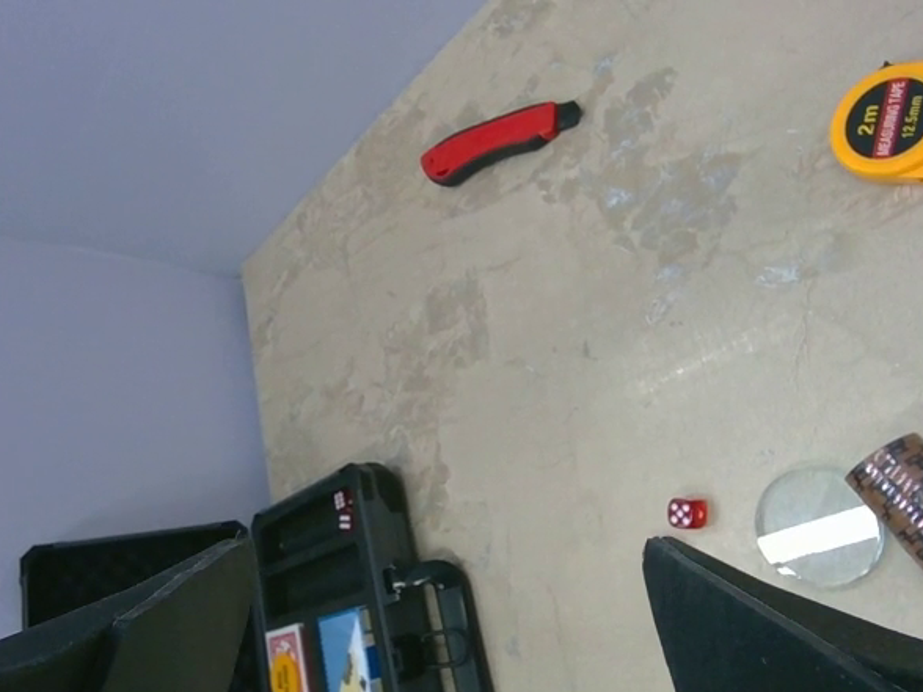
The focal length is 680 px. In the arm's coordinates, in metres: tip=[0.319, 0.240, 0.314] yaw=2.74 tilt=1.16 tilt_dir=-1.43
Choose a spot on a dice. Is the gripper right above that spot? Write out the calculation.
Dice: at (685, 509)
Where the gripper would land: (879, 521)
Gap right in the picture ≈ -0.109 m
Gap up in the picture ≈ 0.006 m
Picture right, in the arm's axes = (cos(yaw), sin(yaw)) = (cos(2.74), sin(2.74)) = (-0.920, 0.391)
Picture up, in the arm's axes = (-sin(yaw), cos(yaw)) = (-0.391, -0.920)
Move = gap right * picture right + gap up * picture up = -0.109 * (-0.920, 0.391) + 0.006 * (-0.391, -0.920) = (0.098, -0.048) m
Goal = tip + move = (0.319, 0.240) + (0.098, -0.048) = (0.417, 0.192) m
Distance to move = sqrt(0.098^2 + (-0.048)^2) = 0.109 m
Lined up (within 0.02 m)? 0.109 >= 0.02, so no
